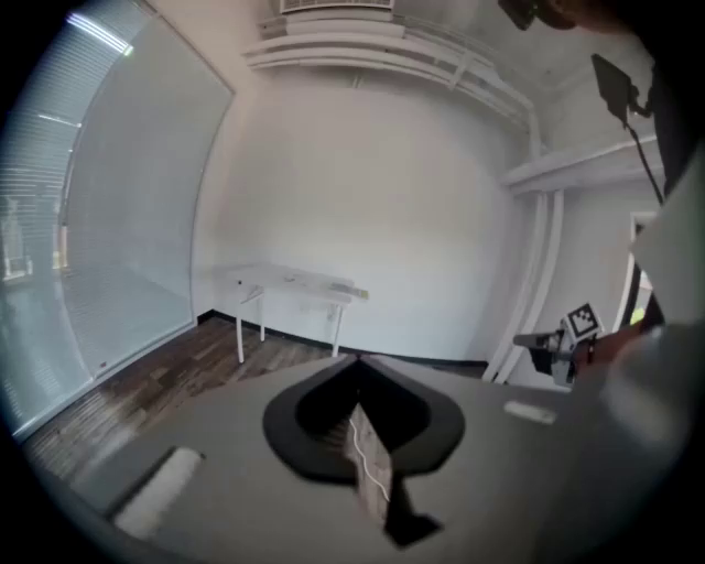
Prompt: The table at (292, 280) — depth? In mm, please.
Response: ~978 mm.

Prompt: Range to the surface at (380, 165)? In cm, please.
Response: ~118.6 cm.

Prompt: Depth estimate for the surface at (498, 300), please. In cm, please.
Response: ~129.7 cm.

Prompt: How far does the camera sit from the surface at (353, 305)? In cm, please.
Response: ~136.6 cm.

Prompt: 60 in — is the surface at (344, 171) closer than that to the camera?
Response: Yep.

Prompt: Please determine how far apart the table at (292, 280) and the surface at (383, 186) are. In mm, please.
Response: ~998 mm.

